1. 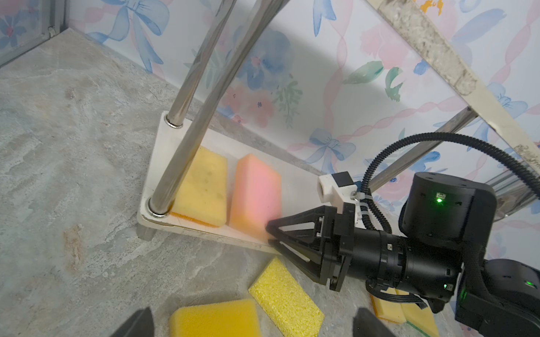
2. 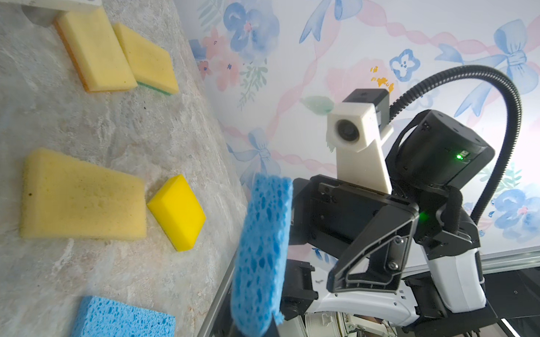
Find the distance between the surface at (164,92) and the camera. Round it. The surface at (164,92) sits about 17 inches away.
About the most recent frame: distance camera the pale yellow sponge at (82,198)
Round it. 9 inches from the camera.
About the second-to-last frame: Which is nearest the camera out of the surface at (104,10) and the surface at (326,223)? The surface at (326,223) is nearer.
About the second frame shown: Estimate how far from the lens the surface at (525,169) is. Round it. I'd say 25 inches.
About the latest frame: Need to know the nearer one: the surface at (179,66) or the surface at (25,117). The surface at (25,117) is in front.
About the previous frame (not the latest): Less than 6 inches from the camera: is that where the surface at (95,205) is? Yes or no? no
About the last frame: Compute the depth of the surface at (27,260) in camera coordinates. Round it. About 7 inches.
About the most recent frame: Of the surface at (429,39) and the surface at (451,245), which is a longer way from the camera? It's the surface at (429,39).
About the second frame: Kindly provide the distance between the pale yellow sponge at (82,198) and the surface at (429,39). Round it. My estimate is 28 inches.
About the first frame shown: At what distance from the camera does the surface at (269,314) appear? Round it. Maybe 14 inches.
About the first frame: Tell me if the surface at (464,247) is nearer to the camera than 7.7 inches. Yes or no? no
